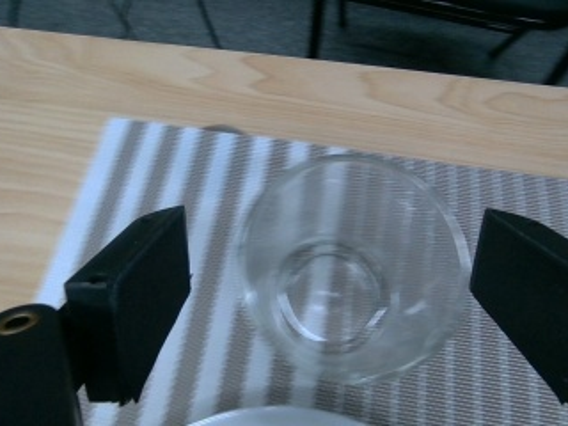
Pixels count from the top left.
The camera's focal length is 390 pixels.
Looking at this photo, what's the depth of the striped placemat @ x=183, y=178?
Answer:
226 millimetres or so.
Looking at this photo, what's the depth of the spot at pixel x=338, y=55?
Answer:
1048 millimetres or so.
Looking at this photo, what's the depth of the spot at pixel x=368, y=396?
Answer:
180 millimetres or so.
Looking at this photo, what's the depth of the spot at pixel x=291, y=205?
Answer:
145 millimetres or so.
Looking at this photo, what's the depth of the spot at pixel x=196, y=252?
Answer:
209 millimetres or so.
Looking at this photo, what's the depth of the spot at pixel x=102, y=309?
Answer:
65 millimetres or so.
